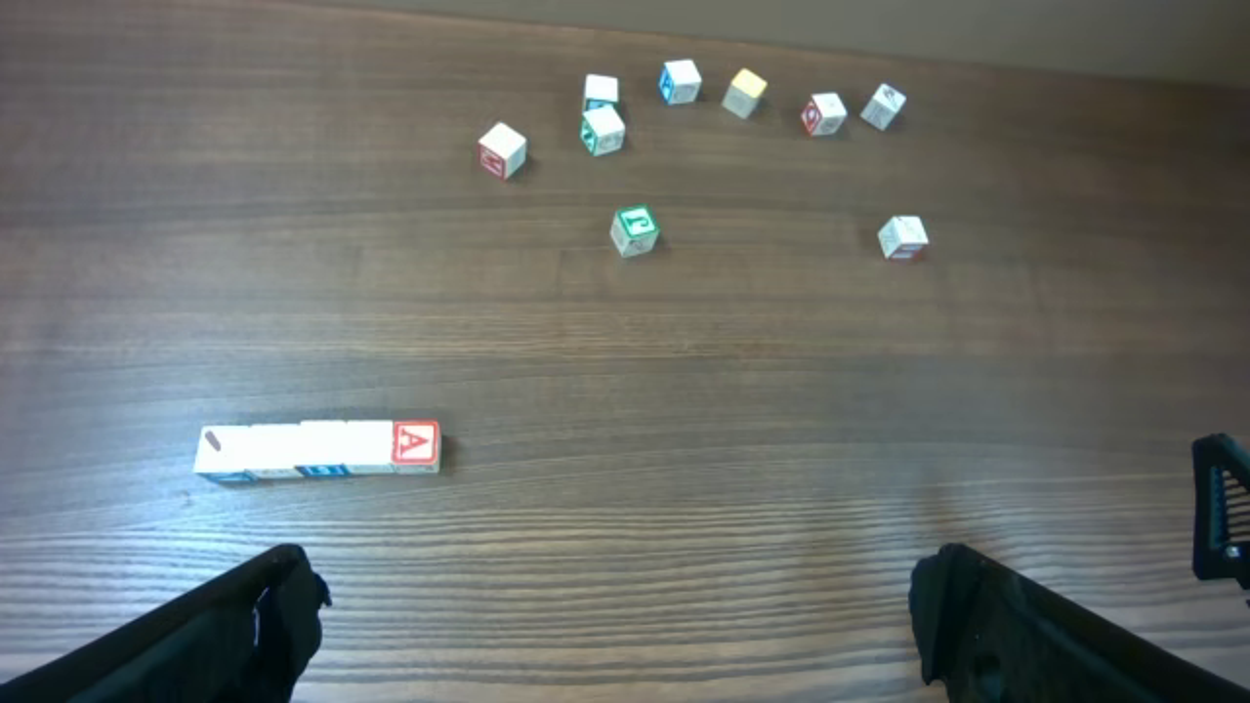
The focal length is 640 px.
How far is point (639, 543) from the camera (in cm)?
46.1
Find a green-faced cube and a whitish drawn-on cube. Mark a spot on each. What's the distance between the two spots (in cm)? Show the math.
Green-faced cube: at (600, 120), depth ≈ 57.8 cm
Whitish drawn-on cube: at (635, 227), depth ≈ 53.7 cm
Gap across the image ≈ 11.1 cm
Depth gap = 57.8 − 53.7 = 4.1 cm
Straight-line distance = √(gap across the image² + depth gap²) = √(11.1² + 4.1²) = 11.8 cm
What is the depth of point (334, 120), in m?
0.563
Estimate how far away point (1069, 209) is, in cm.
68.9
